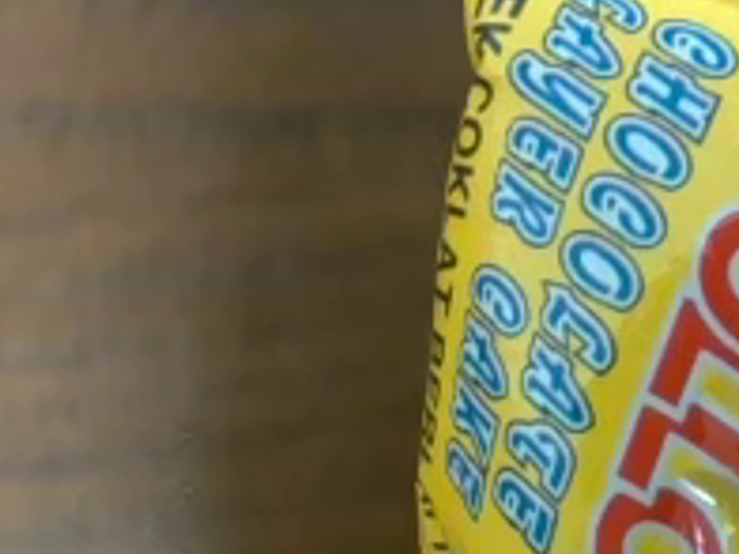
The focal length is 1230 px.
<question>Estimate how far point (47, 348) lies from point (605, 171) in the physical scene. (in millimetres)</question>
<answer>approx. 75 mm</answer>
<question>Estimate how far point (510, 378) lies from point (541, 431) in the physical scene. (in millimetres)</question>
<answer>approx. 4 mm</answer>
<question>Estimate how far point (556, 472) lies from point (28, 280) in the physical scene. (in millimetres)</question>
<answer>approx. 74 mm</answer>
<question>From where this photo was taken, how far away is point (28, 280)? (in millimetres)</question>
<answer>approx. 133 mm</answer>
